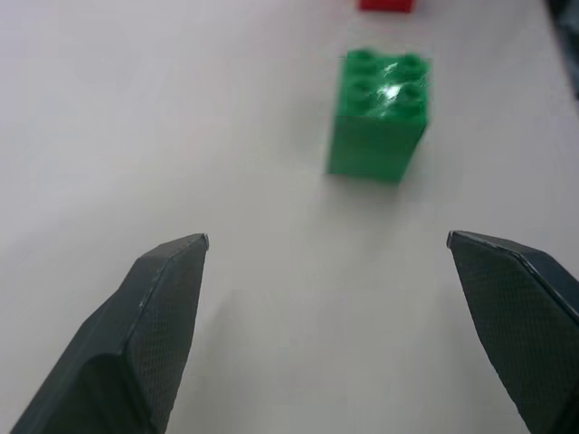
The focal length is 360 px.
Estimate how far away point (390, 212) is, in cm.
14.5
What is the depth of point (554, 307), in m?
0.062
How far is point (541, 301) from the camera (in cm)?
6.4
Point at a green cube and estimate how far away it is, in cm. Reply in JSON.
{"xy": [377, 115], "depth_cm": 12.1}
